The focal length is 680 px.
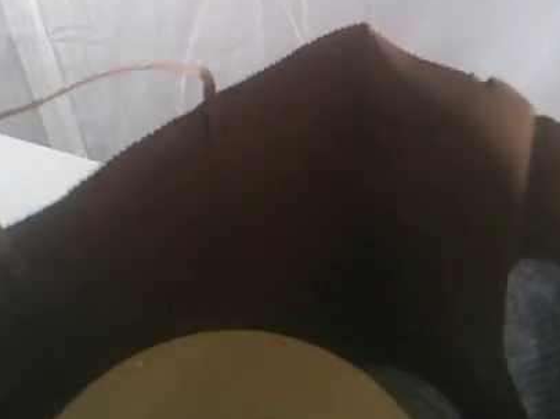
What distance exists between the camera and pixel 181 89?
66.9 centimetres

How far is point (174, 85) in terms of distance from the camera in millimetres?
669

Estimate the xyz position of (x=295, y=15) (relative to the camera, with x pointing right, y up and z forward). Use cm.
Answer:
(1.3, 16.1, 55.7)

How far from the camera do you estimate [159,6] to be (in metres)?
0.616

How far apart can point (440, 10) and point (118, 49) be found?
1.087ft

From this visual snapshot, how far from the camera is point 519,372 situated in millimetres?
124

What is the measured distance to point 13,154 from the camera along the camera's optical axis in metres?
0.638

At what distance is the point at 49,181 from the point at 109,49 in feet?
0.539

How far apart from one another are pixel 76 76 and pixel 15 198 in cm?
20.0

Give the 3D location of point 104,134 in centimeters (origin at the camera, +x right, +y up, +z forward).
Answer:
(-20.3, 8.6, 77.0)

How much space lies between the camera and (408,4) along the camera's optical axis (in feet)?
1.669

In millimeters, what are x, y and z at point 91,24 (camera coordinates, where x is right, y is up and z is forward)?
(-192, 189, 671)

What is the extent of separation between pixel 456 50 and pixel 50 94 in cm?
47.3

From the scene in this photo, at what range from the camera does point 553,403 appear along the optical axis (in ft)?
0.373

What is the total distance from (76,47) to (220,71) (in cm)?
18.3

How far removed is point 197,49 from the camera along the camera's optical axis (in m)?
0.627

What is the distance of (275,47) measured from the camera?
1.921ft
